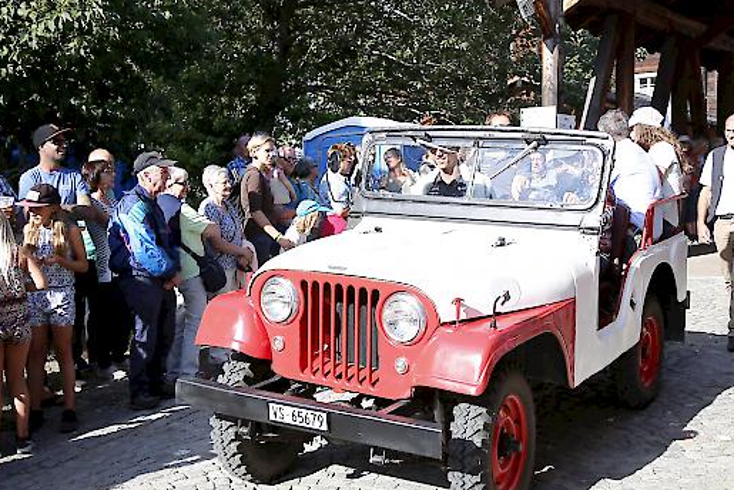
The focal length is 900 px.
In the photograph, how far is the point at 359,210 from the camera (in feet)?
18.7

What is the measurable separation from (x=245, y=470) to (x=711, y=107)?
42.0 meters

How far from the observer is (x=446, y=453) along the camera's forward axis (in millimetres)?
3999

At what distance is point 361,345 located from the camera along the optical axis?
426cm

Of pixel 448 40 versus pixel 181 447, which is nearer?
pixel 181 447

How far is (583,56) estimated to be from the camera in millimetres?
21831

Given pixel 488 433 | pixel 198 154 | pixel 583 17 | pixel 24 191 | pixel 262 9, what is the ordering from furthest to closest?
1. pixel 262 9
2. pixel 198 154
3. pixel 583 17
4. pixel 24 191
5. pixel 488 433

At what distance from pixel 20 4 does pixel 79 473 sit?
4870mm

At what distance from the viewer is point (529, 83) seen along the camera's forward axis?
1952cm

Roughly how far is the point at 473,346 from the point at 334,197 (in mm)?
6171

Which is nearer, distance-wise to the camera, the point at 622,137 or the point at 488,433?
the point at 488,433

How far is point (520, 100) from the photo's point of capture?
66.6ft

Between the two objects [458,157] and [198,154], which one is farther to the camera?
[198,154]

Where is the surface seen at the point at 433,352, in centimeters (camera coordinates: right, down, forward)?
(30, 48, 395)

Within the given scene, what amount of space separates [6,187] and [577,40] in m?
18.0

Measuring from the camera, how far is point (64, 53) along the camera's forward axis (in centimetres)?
836

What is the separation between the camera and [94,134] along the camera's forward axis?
30.7 feet

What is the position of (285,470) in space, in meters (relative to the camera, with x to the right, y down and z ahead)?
(-0.45, 1.25, 4.96)

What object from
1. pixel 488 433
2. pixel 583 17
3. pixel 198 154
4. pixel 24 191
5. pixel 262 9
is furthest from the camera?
pixel 262 9

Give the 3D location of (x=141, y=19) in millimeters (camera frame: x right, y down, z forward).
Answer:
(-2319, -2329, 9382)

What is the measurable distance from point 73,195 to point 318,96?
13.4 metres

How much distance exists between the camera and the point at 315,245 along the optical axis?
16.1 feet

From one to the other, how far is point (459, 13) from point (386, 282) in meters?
16.0
